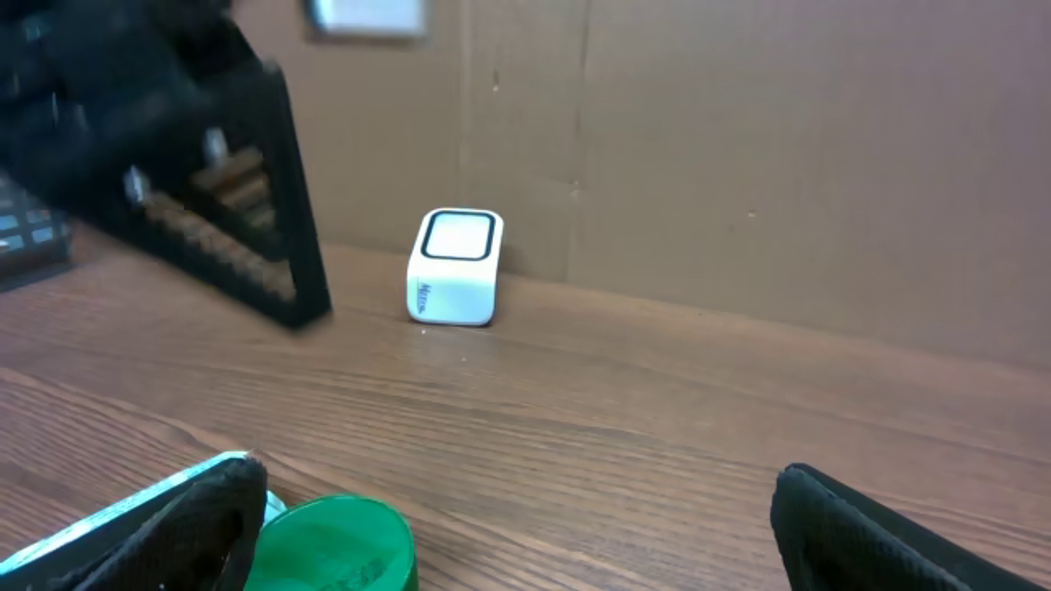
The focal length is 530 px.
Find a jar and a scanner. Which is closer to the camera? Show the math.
Jar: pixel (337, 544), depth ≈ 20.5 cm
Scanner: pixel (455, 268), depth ≈ 52.7 cm
Comparison: 20.5 < 52.7
Closer to the camera: jar
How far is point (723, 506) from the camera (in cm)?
34.0
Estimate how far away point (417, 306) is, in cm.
53.7
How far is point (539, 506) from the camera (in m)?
0.33
